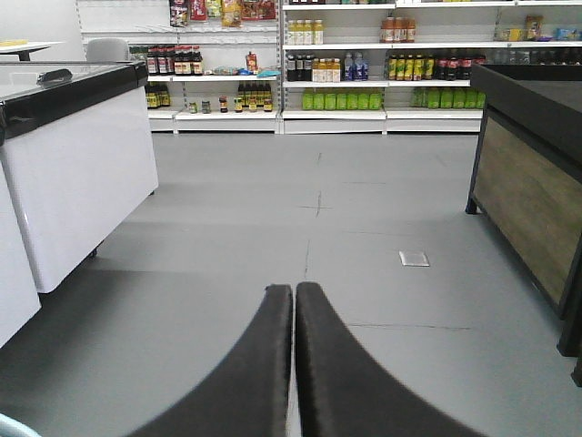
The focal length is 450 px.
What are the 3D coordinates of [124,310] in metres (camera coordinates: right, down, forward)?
(-0.611, 0.398, 1.688)

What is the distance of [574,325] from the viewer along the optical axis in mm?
1373

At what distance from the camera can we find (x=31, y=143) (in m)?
1.131

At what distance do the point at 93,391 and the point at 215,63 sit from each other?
340.0cm

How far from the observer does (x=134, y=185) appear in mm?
1728

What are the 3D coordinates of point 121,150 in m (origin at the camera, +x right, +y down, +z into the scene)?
(-0.595, -0.190, 1.613)

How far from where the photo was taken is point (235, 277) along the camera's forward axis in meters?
1.877

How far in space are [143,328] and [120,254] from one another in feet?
1.914

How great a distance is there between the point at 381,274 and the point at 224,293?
65.3 centimetres

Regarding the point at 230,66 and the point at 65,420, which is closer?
the point at 65,420

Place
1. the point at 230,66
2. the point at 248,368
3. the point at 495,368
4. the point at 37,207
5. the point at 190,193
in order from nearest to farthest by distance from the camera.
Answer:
the point at 248,368 < the point at 37,207 < the point at 495,368 < the point at 190,193 < the point at 230,66

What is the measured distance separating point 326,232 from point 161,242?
806 millimetres

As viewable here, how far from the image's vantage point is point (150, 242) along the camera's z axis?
85.47 inches

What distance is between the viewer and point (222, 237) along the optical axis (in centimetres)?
220.8

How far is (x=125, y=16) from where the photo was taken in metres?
4.090

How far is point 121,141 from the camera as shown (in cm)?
161.0

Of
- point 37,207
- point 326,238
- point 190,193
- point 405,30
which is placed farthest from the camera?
point 405,30

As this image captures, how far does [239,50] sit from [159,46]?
718mm

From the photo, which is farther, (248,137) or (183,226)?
(248,137)

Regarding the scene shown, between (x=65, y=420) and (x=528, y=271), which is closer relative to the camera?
(x=65, y=420)

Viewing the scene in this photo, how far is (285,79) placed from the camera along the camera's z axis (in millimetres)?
4006

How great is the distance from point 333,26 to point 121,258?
2.893 metres

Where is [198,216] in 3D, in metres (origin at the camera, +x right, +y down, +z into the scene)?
(-0.487, 0.066, 2.444)
